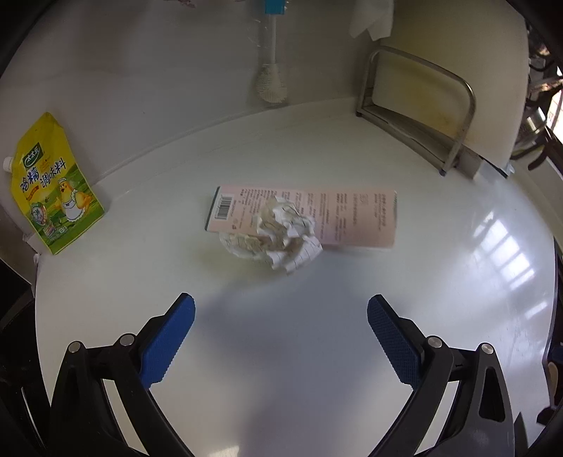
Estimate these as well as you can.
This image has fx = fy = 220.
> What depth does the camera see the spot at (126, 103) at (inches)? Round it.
7 inches
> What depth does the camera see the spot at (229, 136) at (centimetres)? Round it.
29 centimetres
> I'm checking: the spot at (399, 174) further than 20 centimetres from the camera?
yes
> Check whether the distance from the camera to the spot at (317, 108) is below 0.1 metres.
no
